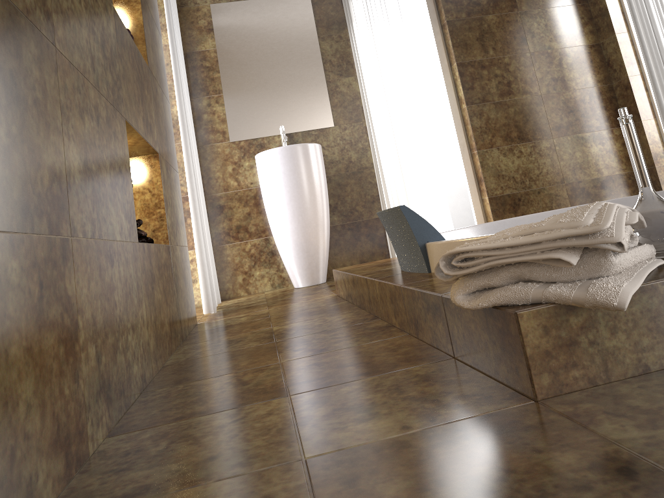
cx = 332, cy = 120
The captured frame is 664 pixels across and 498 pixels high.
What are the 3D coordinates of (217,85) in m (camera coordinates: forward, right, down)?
(4.11, -0.84, -0.25)

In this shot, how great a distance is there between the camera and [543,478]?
0.57 metres

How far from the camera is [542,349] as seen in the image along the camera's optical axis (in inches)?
31.9

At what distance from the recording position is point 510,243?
866mm

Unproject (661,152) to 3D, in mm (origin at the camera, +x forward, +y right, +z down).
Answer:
(4247, 2499, 247)

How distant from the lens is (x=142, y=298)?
58.8 inches

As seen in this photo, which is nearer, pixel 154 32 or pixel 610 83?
pixel 154 32

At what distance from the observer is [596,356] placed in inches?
32.3

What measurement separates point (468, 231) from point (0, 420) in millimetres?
2250

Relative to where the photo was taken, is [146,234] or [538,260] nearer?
[538,260]

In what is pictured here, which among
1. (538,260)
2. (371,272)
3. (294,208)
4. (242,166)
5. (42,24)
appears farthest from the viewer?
(242,166)

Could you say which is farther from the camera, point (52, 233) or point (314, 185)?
point (314, 185)

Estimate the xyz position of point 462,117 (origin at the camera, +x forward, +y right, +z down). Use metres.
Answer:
(4.44, 1.04, -0.02)

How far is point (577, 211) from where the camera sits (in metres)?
0.91

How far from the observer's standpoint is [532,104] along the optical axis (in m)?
4.41

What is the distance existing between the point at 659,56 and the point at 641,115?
0.54 m

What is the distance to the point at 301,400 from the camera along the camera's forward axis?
102cm

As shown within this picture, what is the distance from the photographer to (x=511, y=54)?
14.7 feet

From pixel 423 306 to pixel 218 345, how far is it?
0.85 meters

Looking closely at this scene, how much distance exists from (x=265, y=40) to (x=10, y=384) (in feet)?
12.1

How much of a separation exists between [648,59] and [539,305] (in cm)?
387

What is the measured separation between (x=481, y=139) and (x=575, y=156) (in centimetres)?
77

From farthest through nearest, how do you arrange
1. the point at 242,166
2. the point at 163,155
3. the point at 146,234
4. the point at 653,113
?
the point at 653,113 → the point at 242,166 → the point at 163,155 → the point at 146,234
